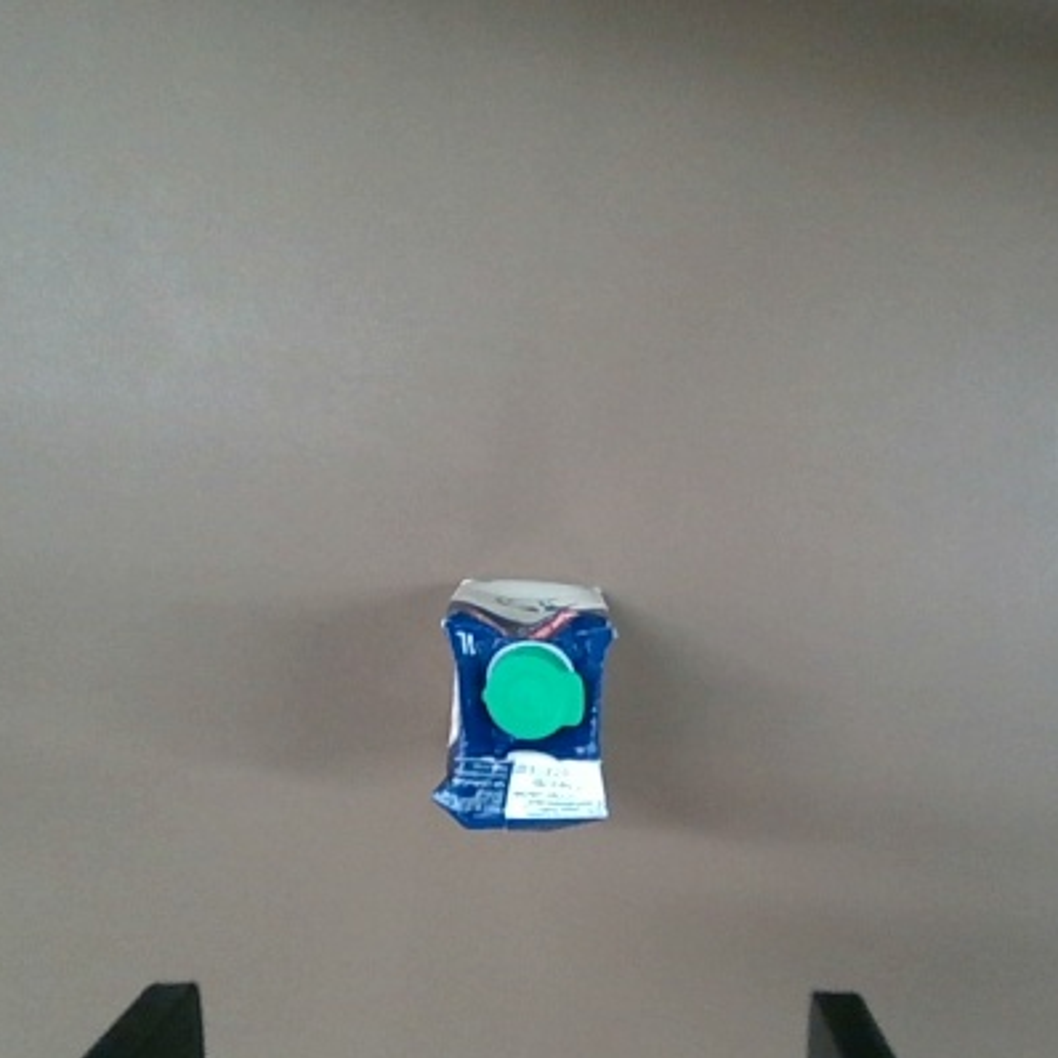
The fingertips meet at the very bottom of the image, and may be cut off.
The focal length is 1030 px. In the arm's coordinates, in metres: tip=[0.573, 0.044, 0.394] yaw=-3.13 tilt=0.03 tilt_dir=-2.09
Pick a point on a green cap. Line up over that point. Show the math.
Green cap: pixel (532, 692)
Going straight down, the gripper lands at: (539, 763)
Gap right in the picture ≈ -0.002 m
Gap up in the picture ≈ 0.025 m
Picture right, in the arm's axes = (cos(yaw), sin(yaw)) = (cos(-3.13), sin(-3.13)) = (-1.000, -0.012)
Picture up, in the arm's axes = (-sin(yaw), cos(yaw)) = (0.012, -1.000)
Move = gap right × picture right + gap up × picture up = -0.002 × (-1.000, -0.012) + 0.025 × (0.012, -1.000) = (0.002, -0.025) m
Goal = tip + move = (0.573, 0.044) + (0.002, -0.025) = (0.575, 0.019) m
Distance to move = √(0.002² + (-0.025)²) = 0.025 m
Lined up already (within 0.02 m)? 0.025 ≥ 0.02, so no
